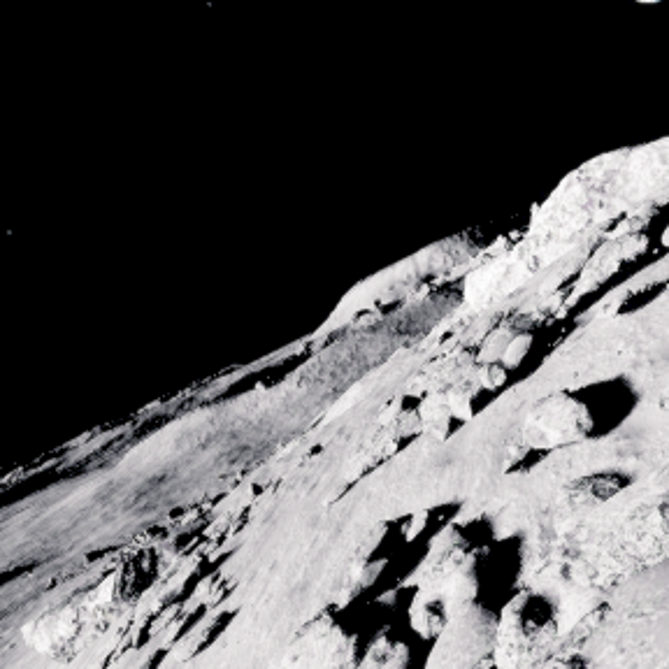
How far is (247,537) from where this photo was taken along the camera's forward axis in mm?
18795

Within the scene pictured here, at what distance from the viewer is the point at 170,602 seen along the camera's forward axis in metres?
18.2

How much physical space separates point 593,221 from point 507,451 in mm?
12413

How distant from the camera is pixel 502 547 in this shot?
7.51m

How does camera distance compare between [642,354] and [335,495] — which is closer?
[642,354]

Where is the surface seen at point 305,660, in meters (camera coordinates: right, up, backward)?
(-0.26, -3.44, -7.86)

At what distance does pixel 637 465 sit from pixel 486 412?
427 cm

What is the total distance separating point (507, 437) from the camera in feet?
31.2

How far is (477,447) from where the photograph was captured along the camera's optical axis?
399 inches

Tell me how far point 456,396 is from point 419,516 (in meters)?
2.61

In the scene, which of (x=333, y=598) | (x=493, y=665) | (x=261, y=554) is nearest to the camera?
(x=493, y=665)

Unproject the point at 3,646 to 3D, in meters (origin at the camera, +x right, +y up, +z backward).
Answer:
(-24.41, -23.53, -58.44)

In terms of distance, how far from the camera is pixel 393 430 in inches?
522

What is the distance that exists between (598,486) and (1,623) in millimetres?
81856

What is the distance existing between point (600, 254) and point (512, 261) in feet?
37.3

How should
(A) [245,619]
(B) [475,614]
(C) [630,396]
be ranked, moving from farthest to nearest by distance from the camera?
(A) [245,619] → (C) [630,396] → (B) [475,614]

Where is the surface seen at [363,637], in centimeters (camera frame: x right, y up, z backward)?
(33, -305, -744)

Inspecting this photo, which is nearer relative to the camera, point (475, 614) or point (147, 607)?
point (475, 614)

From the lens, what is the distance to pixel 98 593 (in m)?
31.9

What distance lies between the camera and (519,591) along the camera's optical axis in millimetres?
6659

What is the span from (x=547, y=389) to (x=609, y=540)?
4421 millimetres

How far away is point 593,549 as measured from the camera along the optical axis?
17.9ft

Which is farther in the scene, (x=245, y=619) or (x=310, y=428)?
(x=310, y=428)
